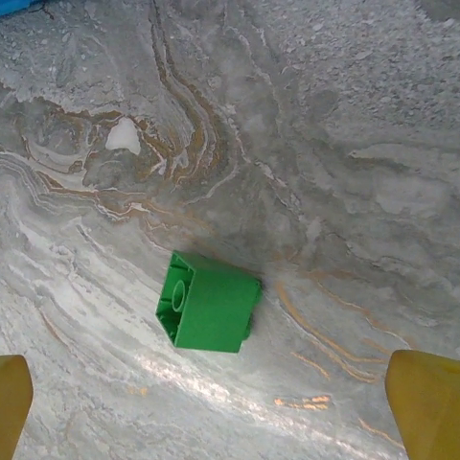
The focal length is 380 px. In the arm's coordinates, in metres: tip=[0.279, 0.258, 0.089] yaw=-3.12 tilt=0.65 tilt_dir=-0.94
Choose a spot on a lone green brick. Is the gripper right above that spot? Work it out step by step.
Lone green brick: at (209, 303)
Going straight down, the gripper lands at: (277, 324)
Offset right in the image ≈ -0.020 m
Offset up in the image ≈ 0.012 m
Image right, in the arm's axes = (cos(yaw), sin(yaw)) = (cos(-3.12), sin(-3.12)) = (-1.000, -0.022)
Image up, in the arm's axes = (-sin(yaw), cos(yaw)) = (0.022, -1.000)
Move = offset right × image right + offset up × image up = -0.020 × (-1.000, -0.022) + 0.012 × (0.022, -1.000) = (0.020, -0.012) m
New position = tip + move = (0.279, 0.258) + (0.020, -0.012) = (0.299, 0.246) m
Length of the move = √(0.020² + (-0.012)²) = 0.023 m
Lined up (within 0.02 m)? 0.023 ≥ 0.02, so no
